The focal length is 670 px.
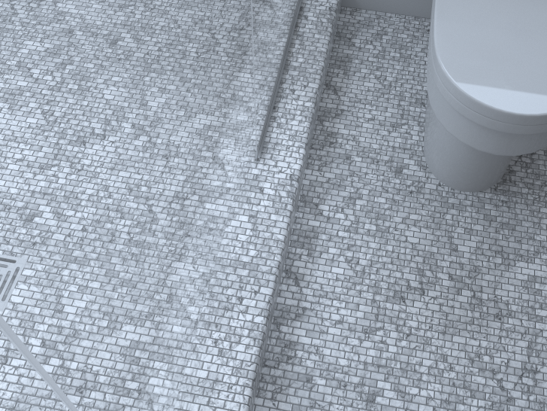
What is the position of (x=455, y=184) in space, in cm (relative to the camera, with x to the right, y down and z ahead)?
(48, -5, 174)

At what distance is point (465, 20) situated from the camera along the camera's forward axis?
144 centimetres

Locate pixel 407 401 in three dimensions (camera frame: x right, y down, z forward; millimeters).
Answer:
(292, 426, 1438)

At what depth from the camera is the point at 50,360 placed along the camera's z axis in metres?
1.82

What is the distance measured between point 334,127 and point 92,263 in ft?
2.52

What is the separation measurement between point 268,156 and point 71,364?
756 mm

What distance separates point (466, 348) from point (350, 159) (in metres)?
0.59

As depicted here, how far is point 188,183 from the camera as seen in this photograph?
1843 mm

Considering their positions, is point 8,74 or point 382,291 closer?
point 382,291

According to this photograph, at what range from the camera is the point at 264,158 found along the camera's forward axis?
1.68 meters

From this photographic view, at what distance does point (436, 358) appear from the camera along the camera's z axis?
1493 mm

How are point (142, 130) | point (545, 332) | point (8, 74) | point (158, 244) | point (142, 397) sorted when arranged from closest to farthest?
1. point (545, 332)
2. point (142, 397)
3. point (158, 244)
4. point (142, 130)
5. point (8, 74)

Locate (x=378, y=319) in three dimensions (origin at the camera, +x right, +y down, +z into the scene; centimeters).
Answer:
(24, 27, 155)

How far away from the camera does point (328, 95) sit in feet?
6.36

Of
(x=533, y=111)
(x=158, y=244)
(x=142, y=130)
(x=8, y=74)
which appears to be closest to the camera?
(x=533, y=111)

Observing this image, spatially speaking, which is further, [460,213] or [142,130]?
[142,130]

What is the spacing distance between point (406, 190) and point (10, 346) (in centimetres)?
120

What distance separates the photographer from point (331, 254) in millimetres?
1644

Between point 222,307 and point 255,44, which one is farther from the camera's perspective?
point 255,44

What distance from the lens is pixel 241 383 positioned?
1353 mm

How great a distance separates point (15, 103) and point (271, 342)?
4.30ft

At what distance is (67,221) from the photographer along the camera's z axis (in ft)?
6.43

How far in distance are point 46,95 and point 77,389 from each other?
1.00 meters
